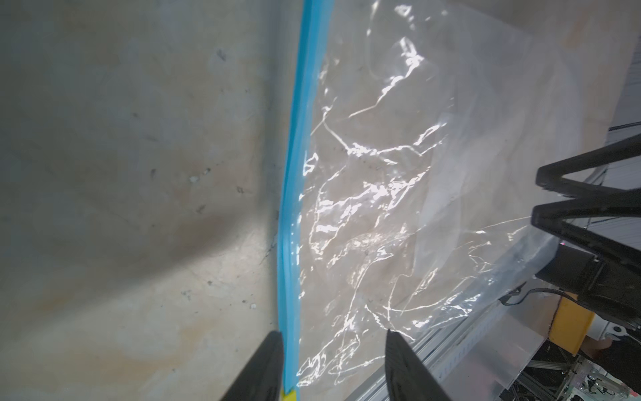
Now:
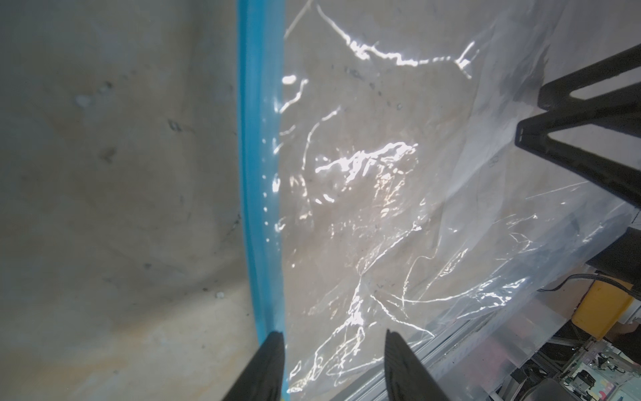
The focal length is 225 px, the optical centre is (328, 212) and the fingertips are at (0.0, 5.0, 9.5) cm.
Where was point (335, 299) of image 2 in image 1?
[336, 309]
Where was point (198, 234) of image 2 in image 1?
[244, 259]
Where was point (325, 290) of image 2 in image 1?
[328, 302]
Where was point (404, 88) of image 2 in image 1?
[380, 158]
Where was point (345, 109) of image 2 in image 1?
[342, 172]
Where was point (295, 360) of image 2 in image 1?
[304, 357]
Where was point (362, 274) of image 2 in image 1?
[356, 289]
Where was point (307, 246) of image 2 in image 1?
[316, 265]
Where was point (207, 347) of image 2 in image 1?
[239, 351]
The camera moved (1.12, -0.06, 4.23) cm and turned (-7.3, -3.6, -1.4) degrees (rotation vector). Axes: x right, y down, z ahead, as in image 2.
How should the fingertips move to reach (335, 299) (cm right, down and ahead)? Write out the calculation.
Same point in image 1: (336, 309)
Lens distortion: small, but non-square pixels can throw off triangulation
Depth by eye ≈ 13.9 cm
Right of the camera ≈ 0.4 cm
Down from the camera ≈ 5.0 cm
Offset = (right, down, depth) − fingertips = (0.4, 5.0, 13.9) − (0.0, 5.0, 9.5) = (0.4, 0.0, 4.4) cm
Between the fingers? no
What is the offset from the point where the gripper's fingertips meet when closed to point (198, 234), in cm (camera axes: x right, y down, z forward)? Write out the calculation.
Same point in image 1: (244, 259)
Lens distortion: small
Without the rotation = (244, 259) rotated by (7.3, 3.6, 1.4) degrees = (260, 227)
Shift in x = 260 − 198 = 62 px
Pixels from centre = 260 − 328 = -68 px
Depth = (focal length × move right − pixels from centre × move ahead) ÷ shift = (225 × 1.12 − (-68) × 4.23) ÷ 62 = (252 − (-287.64)) ÷ 62 = 539.64 ÷ 62 = 8.7 cm
Right of the camera = (x − centre x) × depth ÷ focal length = (198 − 328) × 8.7 ÷ 225 = -5.0 cm
Down from the camera = (y − centre y) × depth ÷ focal length = (234 − 212) × 8.7 ÷ 225 = 0.9 cm
Offset = (right, down, depth) − fingertips = (-5.0, 0.9, 8.7) − (0.0, 5.0, 9.5) = (-5.0, -4.1, -0.8) cm
Between the fingers? no
